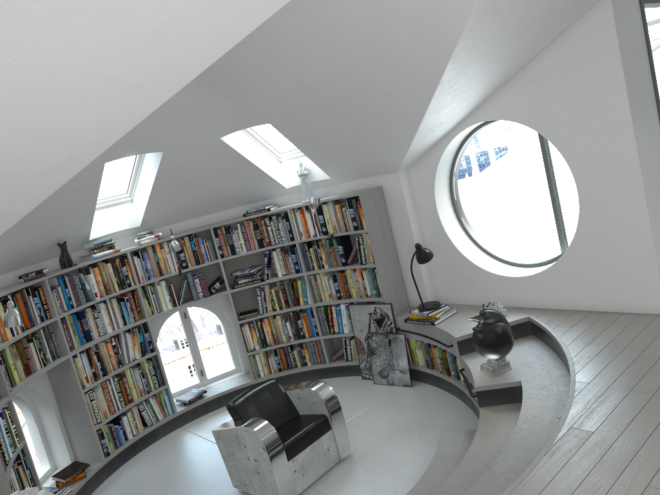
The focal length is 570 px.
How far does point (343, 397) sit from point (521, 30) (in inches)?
156

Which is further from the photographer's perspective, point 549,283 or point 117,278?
point 117,278

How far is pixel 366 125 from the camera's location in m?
4.93

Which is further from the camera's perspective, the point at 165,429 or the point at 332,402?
the point at 165,429

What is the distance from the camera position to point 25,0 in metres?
1.62

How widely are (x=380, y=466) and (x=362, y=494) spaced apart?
36 cm

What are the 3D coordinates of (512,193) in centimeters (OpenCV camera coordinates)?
(782, -157, 2444)

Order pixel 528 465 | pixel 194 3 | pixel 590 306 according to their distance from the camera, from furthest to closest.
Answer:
1. pixel 590 306
2. pixel 528 465
3. pixel 194 3

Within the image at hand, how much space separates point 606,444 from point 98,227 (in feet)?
16.8

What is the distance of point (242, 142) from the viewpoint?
19.3ft

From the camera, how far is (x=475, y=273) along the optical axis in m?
5.66

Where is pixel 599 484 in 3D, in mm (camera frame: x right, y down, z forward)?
(1282, 1210, 2721)

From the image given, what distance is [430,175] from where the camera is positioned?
574 cm

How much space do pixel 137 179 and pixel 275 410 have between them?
2852 mm

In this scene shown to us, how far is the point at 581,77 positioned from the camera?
14.5 feet

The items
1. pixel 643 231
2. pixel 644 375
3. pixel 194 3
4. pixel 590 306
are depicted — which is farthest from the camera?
pixel 590 306

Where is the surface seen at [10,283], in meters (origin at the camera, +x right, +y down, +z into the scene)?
(-2.99, 0.50, 5.35)

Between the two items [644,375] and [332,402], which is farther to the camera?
[332,402]

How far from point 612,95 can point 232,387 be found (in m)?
4.93

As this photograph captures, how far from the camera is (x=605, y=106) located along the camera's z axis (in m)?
4.33

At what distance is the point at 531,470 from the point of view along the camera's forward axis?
2.95m

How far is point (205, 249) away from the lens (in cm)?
647

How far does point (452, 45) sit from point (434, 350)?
3.11 meters
